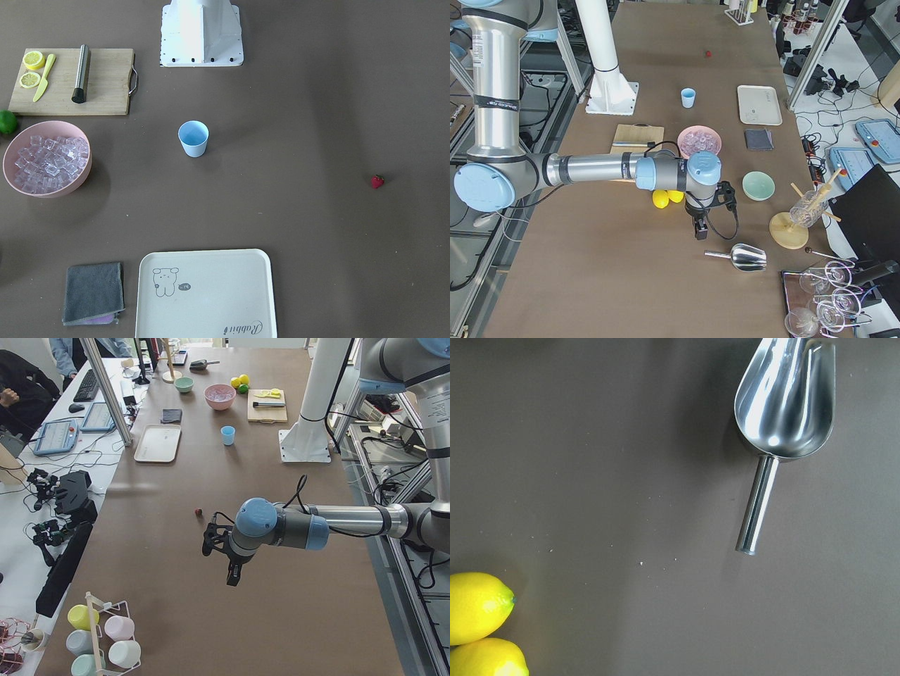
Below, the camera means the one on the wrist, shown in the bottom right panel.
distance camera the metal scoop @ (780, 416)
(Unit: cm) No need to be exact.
about 33 cm
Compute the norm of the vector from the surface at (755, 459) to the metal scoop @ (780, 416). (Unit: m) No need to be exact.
about 0.05 m
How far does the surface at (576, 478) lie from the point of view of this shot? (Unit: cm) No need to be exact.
about 35 cm
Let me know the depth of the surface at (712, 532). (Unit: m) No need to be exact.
about 0.35 m
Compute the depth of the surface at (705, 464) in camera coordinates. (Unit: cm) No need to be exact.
about 35 cm
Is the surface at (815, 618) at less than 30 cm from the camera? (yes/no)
no
